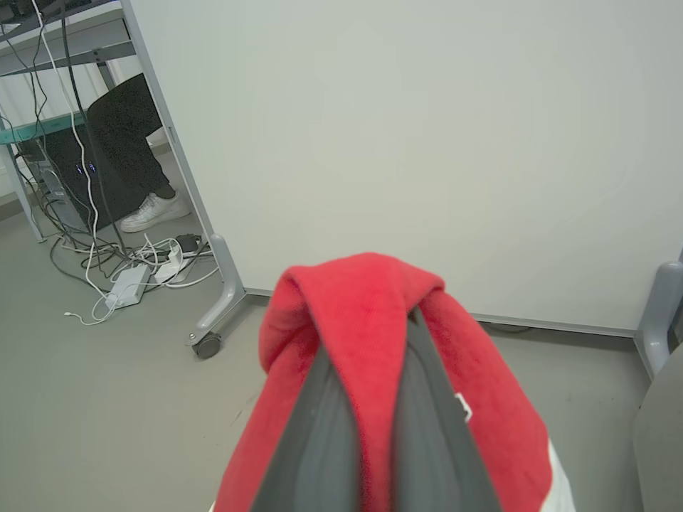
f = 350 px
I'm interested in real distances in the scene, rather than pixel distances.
Measured point to point, the spot at (3, 107) and the spot at (174, 368) are one hundred forty-seven centimetres apart.
Between the spot at (272, 219) and the spot at (583, 23), the greater distance from the camera belongs to the spot at (272, 219).
The spot at (640, 370) appears at a camera distance of sixty-three centimetres.
Measured from the camera, the spot at (467, 38) is forty-eight centimetres away.
Measured from the camera, the farther of the spot at (3, 107) and the spot at (154, 373) is the spot at (3, 107).
From the lens, the spot at (174, 368) is about eighty-nine centimetres away.
